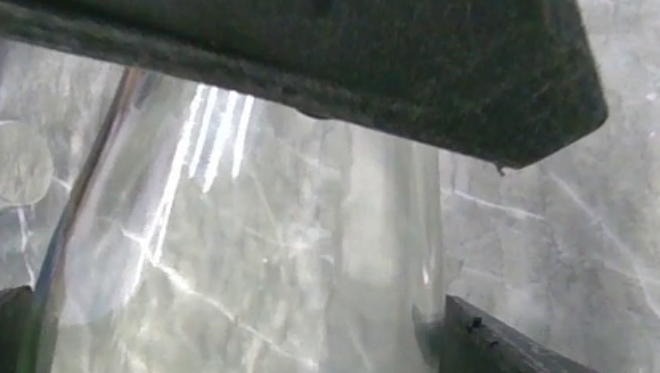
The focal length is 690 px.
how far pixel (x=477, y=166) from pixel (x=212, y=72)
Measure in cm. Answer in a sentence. Taking depth into account, pixel (x=477, y=166) and pixel (x=212, y=72) are 18.0 cm apart.
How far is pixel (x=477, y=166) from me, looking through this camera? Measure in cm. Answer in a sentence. In this image, the depth of pixel (x=477, y=166) is roughly 23.9 cm.
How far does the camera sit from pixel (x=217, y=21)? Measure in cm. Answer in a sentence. Pixel (x=217, y=21) lies at roughly 6.8 cm from the camera.
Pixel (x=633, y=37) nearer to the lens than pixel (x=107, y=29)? No
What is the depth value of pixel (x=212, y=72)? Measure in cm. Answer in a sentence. Pixel (x=212, y=72) is at a depth of 6.9 cm.
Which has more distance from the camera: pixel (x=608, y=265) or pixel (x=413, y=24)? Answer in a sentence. As for pixel (x=413, y=24) and pixel (x=608, y=265), the farther away is pixel (x=608, y=265).
